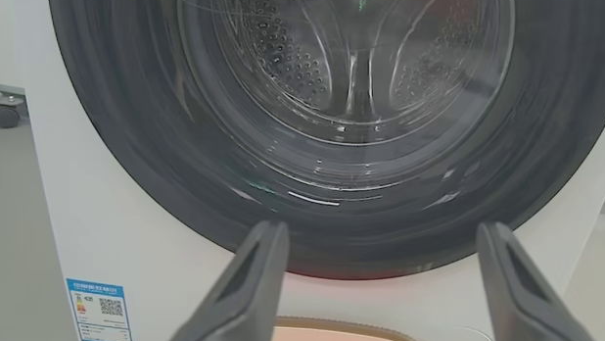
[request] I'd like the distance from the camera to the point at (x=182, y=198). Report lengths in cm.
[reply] ~46.7 centimetres
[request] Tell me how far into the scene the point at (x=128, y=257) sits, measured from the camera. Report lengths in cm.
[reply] ~54.9 centimetres
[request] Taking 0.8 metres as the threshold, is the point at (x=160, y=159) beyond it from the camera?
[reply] no
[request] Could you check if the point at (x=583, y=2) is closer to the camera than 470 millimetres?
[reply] yes
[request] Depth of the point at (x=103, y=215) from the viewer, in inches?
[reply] ~20.7 inches
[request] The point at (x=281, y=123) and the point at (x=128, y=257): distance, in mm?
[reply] ~227 millimetres
